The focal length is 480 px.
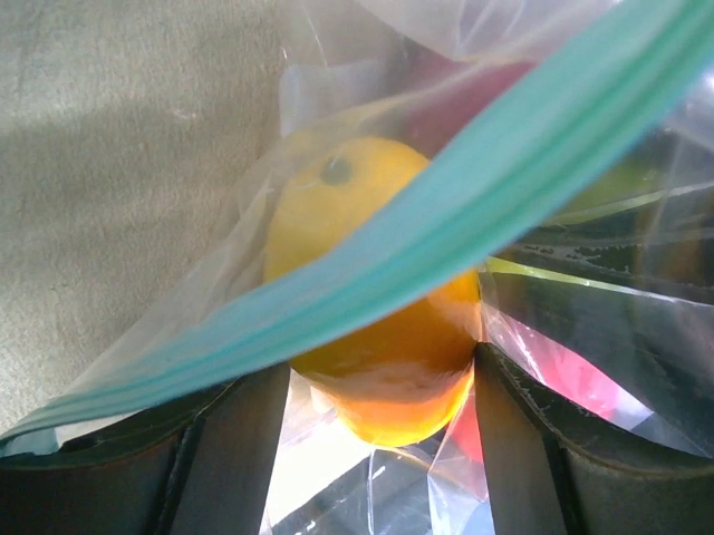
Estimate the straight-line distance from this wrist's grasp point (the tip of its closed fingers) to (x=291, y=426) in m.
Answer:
0.07

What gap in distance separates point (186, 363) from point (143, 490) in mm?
73

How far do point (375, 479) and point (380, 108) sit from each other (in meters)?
0.20

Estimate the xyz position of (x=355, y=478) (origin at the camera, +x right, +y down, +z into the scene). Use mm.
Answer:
(0, 111, 252)

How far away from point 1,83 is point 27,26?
0.036 ft

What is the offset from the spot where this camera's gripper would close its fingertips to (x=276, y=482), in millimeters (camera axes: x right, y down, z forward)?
(-42, 67, 60)

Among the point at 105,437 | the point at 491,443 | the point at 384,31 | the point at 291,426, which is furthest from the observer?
the point at 291,426

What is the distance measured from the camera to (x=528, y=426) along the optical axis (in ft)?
0.27

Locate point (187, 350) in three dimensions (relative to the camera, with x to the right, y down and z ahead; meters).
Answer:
(-0.046, 0.023, 0.138)

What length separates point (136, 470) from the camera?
6.6cm

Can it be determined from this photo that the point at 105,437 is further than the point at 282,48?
No

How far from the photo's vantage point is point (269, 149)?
129 mm

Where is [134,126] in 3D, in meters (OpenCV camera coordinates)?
(-0.047, -0.030, 0.106)

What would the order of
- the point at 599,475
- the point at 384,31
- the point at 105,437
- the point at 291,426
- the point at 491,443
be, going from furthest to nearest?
the point at 291,426 → the point at 384,31 → the point at 491,443 → the point at 105,437 → the point at 599,475

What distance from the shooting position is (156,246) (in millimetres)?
123

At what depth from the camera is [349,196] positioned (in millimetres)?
119

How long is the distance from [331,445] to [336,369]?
0.362ft

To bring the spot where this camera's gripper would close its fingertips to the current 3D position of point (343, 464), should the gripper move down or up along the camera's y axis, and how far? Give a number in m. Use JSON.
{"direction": "down", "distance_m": 0.072}

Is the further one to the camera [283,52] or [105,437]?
[283,52]

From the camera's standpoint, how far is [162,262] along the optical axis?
0.12m

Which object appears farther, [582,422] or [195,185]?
[195,185]

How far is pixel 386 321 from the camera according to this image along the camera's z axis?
119 mm

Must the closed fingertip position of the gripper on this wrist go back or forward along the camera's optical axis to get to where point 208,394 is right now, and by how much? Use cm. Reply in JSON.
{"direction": "back", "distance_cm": 4.7}

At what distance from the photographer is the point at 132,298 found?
125 millimetres

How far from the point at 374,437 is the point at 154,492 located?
90 mm

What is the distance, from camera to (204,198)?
0.407 feet

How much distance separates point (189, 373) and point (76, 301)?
35 mm
